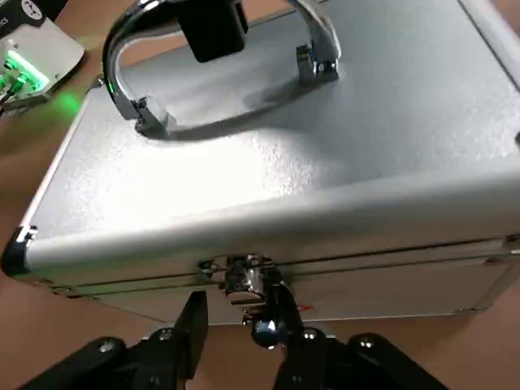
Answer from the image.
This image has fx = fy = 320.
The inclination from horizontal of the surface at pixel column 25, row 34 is 88°.
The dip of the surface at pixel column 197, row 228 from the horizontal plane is 23°.
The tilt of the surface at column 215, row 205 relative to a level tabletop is 2°.
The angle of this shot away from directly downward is 39°.
